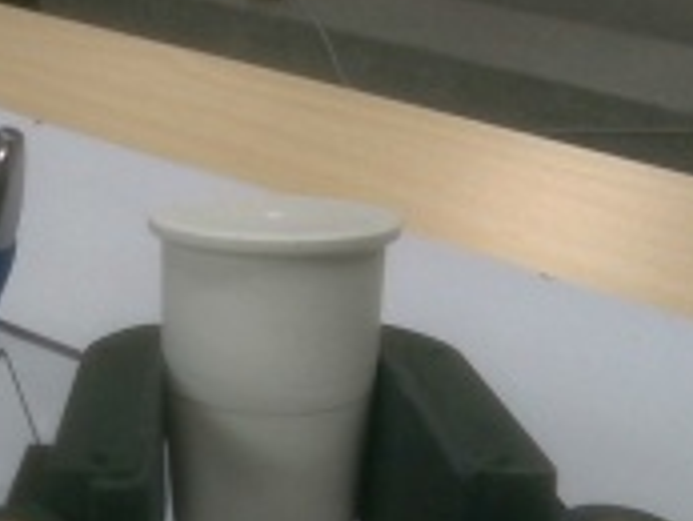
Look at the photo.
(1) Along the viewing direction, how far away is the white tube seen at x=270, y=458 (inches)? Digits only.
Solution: 3.0
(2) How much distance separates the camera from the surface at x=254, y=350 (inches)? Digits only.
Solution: 2.9
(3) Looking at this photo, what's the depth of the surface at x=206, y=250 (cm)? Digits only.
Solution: 7.3
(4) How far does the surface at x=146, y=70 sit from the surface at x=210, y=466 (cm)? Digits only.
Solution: 35.6
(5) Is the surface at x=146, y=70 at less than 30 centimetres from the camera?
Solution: nope
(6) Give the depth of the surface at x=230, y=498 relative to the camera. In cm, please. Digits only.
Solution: 7.7
